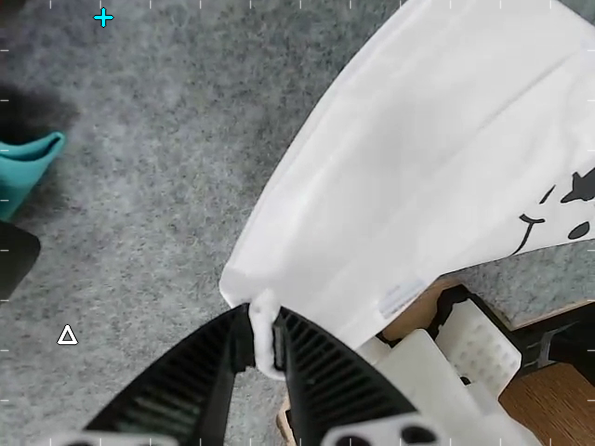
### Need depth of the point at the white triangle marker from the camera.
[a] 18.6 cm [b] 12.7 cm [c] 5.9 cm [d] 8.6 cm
[a] 18.6 cm

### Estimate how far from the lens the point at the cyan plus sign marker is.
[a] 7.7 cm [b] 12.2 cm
[b] 12.2 cm

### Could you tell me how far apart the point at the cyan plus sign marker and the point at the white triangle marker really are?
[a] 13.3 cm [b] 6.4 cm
[a] 13.3 cm

